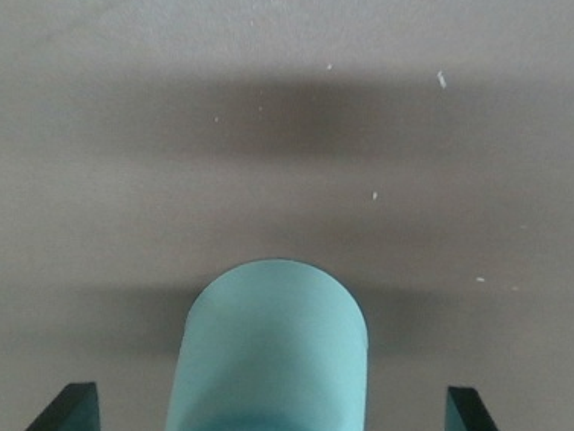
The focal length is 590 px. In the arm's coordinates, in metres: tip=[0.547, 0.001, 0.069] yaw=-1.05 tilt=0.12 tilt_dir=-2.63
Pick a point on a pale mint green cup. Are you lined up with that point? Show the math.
Pale mint green cup: pixel (264, 427)
Where the gripper would land: (278, 401)
Offset right in the picture ~ -0.003 m
Offset up in the picture ~ 0.001 m
Picture right, in the arm's axes = (cos(yaw), sin(yaw)) = (cos(-1.05), sin(-1.05)) = (0.498, -0.867)
Picture up, in the arm's axes = (-sin(yaw), cos(yaw)) = (0.867, 0.498)
Move = offset right * picture right + offset up * picture up = -0.003 * (0.498, -0.867) + 0.001 * (0.867, 0.498) = (-0.001, 0.003) m
Target = tip + move = (0.547, 0.001) + (-0.001, 0.003) = (0.546, 0.004) m
Distance to move = sqrt((-0.001)**2 + 0.003**2) = 0.003 m
Lined up (within 0.02 m)? 0.003 < 0.02, so yes
